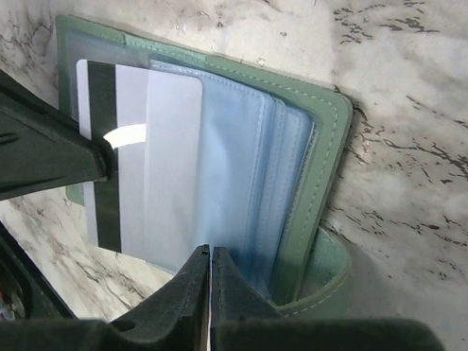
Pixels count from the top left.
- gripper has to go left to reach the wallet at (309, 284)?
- No.
